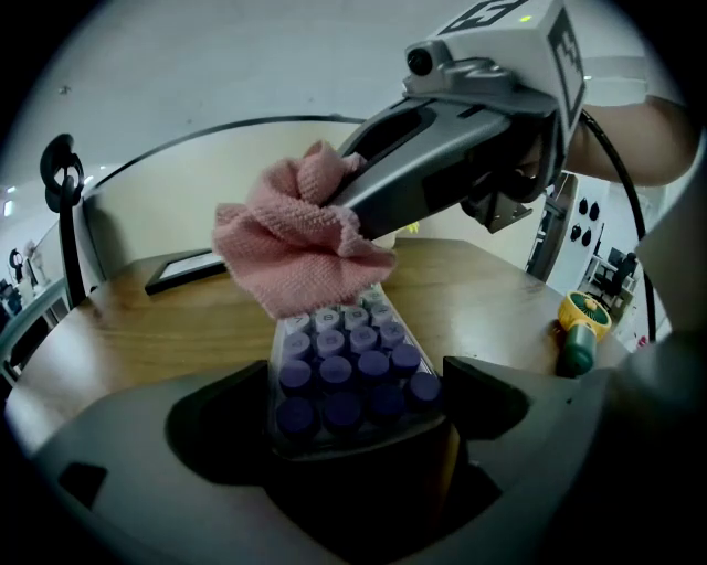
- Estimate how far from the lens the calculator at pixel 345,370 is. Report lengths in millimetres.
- 75 mm
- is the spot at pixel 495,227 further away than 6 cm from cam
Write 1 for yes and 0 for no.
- 1
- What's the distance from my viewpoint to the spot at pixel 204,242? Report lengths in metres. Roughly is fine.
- 0.31 m
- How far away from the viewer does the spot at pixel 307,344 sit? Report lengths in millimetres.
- 86 mm
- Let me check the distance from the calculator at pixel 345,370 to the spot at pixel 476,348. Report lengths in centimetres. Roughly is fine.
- 12 cm
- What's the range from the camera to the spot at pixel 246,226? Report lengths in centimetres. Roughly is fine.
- 7 cm
